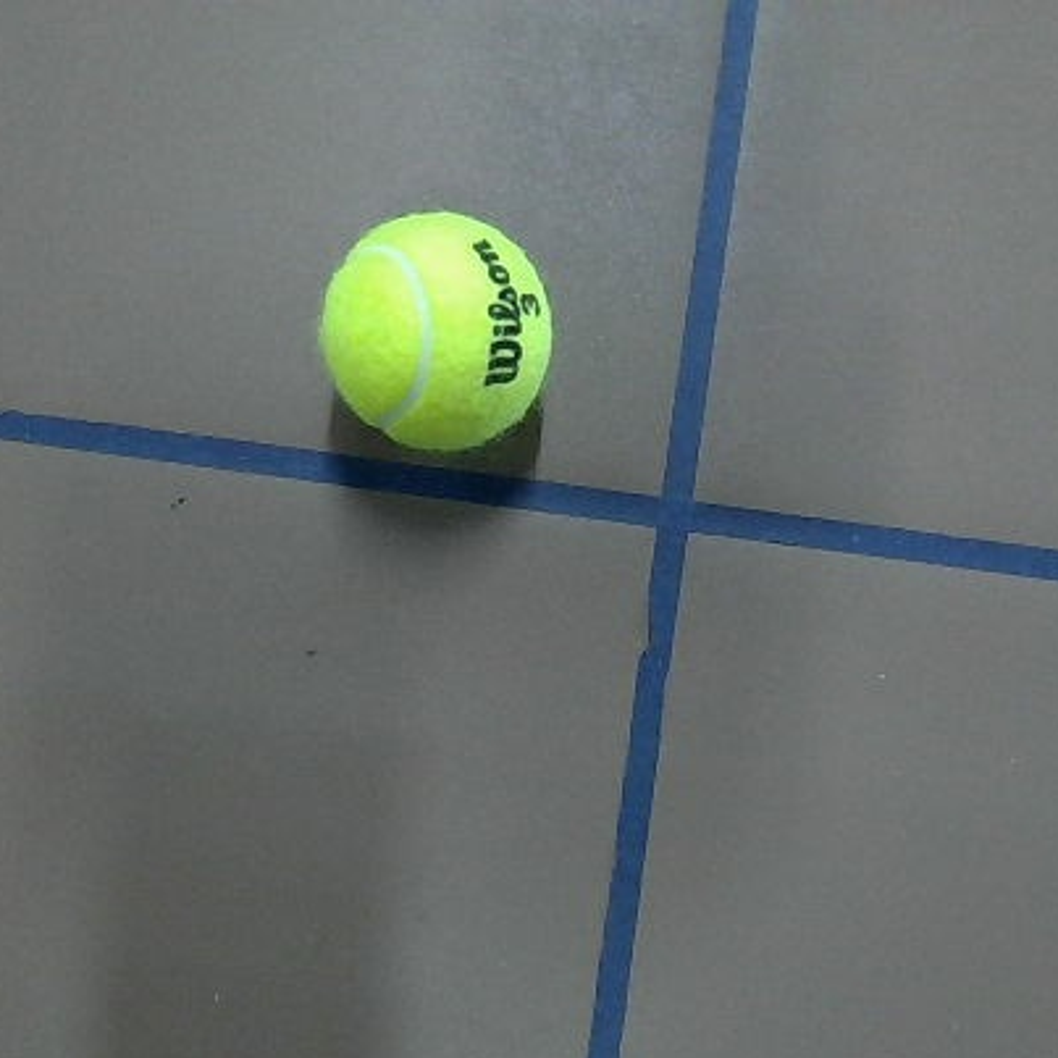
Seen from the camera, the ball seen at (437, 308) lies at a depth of 0.328m.
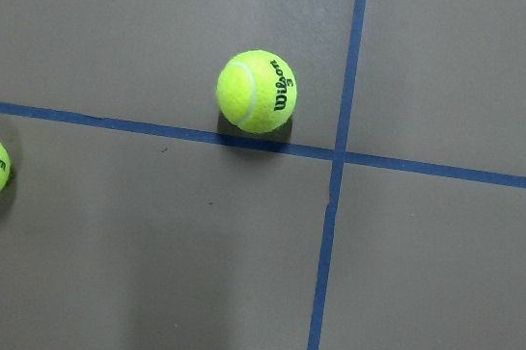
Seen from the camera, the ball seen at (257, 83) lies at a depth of 0.347m.
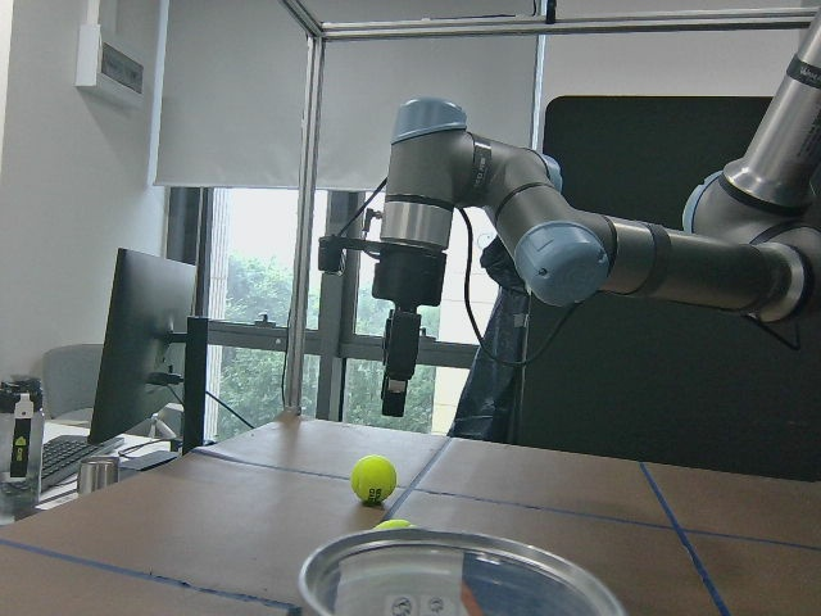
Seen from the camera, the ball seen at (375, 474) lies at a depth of 0.849m.
